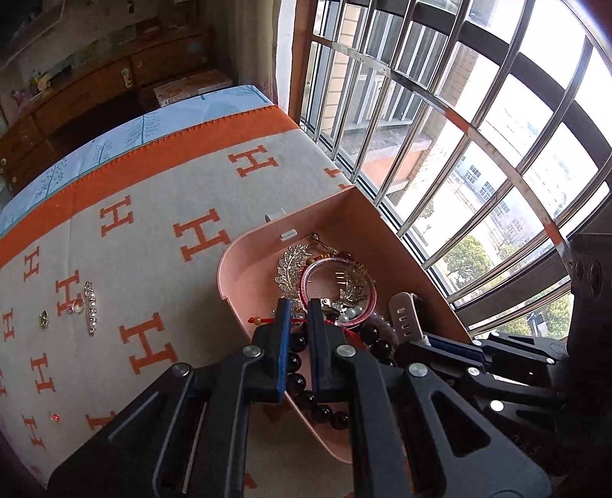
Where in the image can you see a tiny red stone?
(56, 416)

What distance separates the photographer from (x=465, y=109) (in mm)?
318

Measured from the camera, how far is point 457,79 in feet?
0.973

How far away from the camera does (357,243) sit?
210mm

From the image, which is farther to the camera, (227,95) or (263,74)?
(263,74)

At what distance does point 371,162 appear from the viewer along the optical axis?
0.672 m

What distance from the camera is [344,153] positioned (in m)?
0.782

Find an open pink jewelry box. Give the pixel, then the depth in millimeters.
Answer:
[230,268], 160 millimeters

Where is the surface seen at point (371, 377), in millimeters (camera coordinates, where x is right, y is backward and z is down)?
(23, -65, 45)

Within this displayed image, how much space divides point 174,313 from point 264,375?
131 mm

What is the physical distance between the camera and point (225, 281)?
0.151 metres

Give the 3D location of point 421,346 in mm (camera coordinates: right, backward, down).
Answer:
(69, -111, 60)

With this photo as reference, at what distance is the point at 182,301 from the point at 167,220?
0.285 feet

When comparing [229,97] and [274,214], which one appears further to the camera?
[229,97]

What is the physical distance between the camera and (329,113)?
0.765 metres

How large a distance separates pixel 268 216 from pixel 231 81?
0.654 meters

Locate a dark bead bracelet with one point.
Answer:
[295,360]

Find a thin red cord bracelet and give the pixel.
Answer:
(261, 321)

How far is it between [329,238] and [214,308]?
118mm

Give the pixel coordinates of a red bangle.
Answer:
(326, 258)

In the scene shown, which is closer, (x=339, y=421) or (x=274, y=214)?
(x=339, y=421)

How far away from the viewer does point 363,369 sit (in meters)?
0.069

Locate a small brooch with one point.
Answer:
(44,319)
